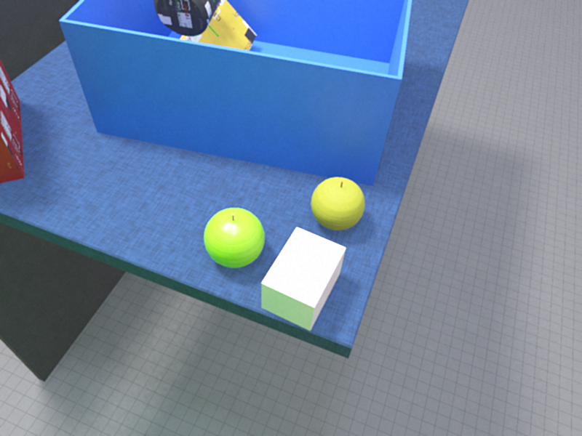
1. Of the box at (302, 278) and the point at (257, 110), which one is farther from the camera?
The point at (257, 110)
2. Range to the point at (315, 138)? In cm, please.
61.3 centimeters
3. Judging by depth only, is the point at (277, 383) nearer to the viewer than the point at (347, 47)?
Nope
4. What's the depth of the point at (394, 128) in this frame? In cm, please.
73.3 centimeters
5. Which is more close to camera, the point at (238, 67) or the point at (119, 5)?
The point at (238, 67)
